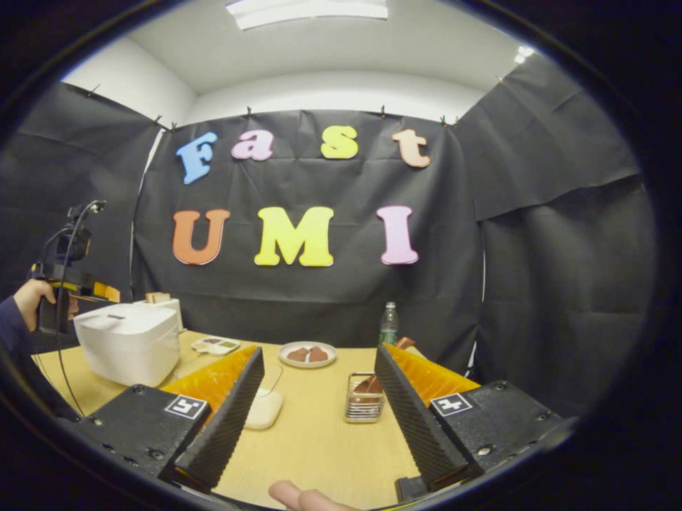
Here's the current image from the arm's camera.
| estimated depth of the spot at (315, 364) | 61.8 centimetres |
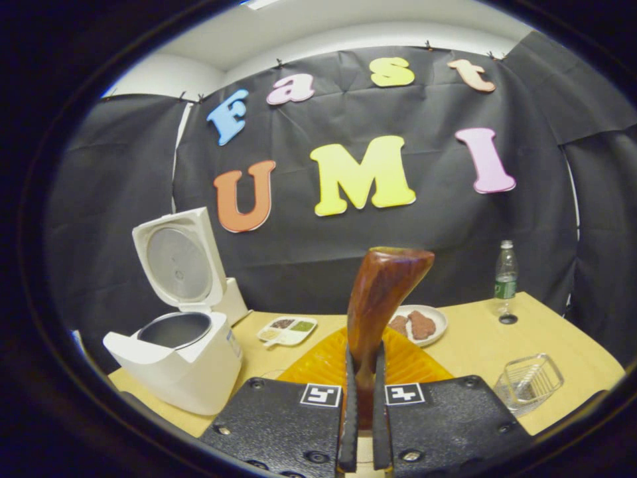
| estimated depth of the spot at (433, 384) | 5.4 centimetres |
